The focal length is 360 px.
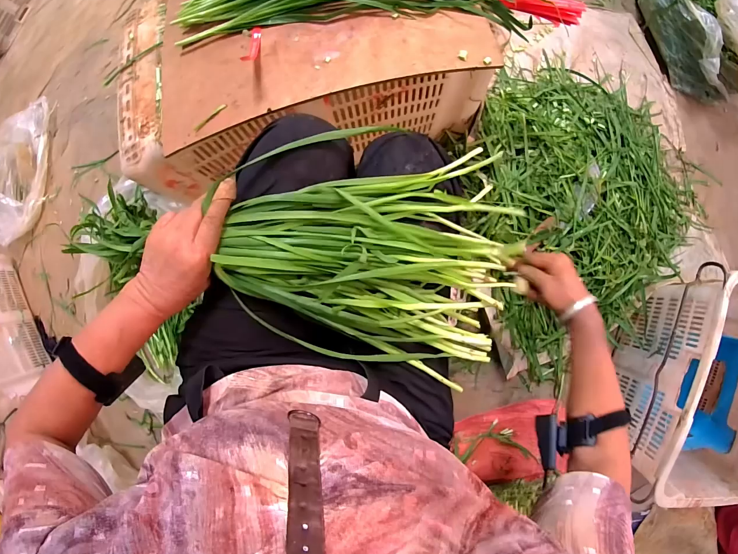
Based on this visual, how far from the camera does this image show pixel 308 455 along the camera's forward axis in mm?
200

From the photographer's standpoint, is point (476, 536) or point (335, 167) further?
point (335, 167)

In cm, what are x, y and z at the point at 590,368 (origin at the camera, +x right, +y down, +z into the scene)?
(25.4, 10.2, 34.5)

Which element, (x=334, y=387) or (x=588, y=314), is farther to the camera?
(x=588, y=314)

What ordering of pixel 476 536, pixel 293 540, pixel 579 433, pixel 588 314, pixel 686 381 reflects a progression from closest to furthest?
pixel 293 540 < pixel 476 536 < pixel 579 433 < pixel 588 314 < pixel 686 381

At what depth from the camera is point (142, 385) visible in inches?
28.00

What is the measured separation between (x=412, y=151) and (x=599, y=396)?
35.0cm

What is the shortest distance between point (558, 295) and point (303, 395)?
0.32m

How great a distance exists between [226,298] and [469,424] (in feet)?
2.11

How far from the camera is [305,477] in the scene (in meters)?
0.18

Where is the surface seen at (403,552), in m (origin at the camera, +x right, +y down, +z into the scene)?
(0.017, 0.156, 0.159)

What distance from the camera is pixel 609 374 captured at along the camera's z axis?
1.081 feet

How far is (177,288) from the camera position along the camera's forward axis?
30.8 centimetres

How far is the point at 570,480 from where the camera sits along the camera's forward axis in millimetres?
248

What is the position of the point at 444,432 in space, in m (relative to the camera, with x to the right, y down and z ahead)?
(0.088, 0.182, 0.388)

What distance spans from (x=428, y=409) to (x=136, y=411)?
2.848 ft

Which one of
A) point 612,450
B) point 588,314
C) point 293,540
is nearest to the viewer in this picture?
point 293,540

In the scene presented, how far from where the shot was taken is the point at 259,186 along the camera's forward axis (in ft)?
1.14

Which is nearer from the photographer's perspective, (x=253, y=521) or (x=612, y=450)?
(x=253, y=521)

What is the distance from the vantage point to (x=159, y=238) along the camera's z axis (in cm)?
30.0

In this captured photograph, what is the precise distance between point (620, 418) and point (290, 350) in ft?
1.24

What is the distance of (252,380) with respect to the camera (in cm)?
32.3

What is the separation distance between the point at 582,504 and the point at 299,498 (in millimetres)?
231
